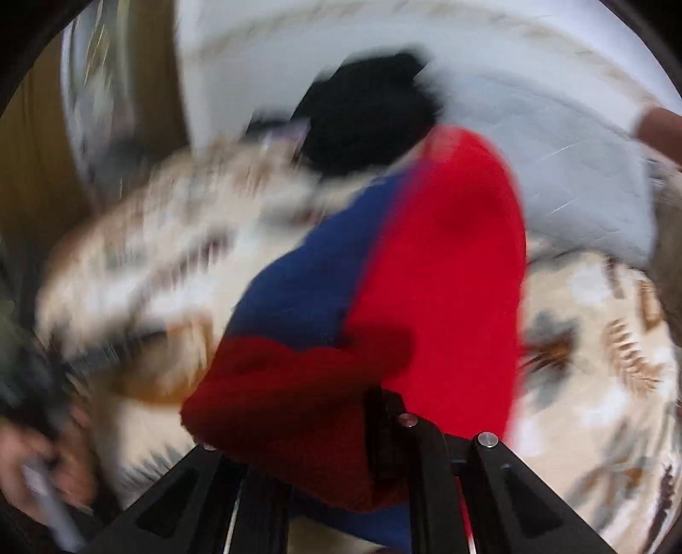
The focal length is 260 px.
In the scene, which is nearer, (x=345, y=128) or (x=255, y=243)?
(x=255, y=243)

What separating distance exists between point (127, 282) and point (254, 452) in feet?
1.175

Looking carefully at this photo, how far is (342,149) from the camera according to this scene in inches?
18.77

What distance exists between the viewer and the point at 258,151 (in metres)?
0.557

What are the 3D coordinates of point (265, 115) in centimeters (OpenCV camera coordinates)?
(-30.3, -69.4, 77.3)

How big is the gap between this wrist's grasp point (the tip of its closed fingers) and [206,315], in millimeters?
179

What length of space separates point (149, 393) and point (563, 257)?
1.870ft

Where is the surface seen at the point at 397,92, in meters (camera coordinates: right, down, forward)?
(0.118, -0.466, 0.442)

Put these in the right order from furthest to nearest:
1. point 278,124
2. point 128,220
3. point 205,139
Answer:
point 205,139
point 278,124
point 128,220

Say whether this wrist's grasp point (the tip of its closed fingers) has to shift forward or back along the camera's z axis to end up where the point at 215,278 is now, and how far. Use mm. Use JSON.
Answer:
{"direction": "forward", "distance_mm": 147}

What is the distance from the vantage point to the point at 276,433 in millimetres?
66

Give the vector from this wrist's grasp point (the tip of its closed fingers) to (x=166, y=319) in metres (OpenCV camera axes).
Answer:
(-0.192, -0.014, 0.100)

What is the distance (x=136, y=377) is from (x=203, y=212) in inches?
12.47

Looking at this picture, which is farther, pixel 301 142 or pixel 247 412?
pixel 301 142

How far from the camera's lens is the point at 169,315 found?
0.765 feet

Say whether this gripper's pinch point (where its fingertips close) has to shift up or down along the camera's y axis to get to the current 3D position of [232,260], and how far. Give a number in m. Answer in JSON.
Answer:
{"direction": "up", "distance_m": 0.084}

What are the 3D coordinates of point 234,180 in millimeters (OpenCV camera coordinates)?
(-240, -255, 482)

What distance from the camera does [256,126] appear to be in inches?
28.48

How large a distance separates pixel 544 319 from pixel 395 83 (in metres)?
0.605

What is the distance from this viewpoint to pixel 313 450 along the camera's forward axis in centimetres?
6.7

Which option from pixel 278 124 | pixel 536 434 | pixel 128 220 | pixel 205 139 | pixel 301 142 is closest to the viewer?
pixel 536 434

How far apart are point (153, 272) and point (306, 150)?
0.409 m

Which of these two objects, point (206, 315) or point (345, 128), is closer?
point (206, 315)

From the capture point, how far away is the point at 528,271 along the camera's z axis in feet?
0.969

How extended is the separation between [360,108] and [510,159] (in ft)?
1.073

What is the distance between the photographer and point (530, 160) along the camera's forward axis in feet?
1.003

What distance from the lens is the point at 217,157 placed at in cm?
57.6
